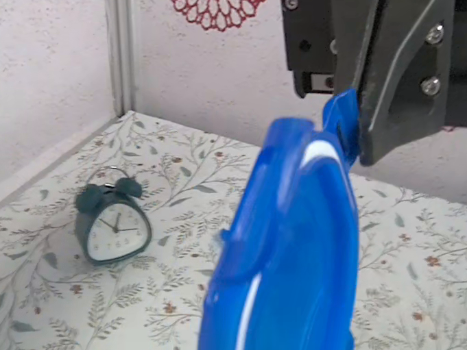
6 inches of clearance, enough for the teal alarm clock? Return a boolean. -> true
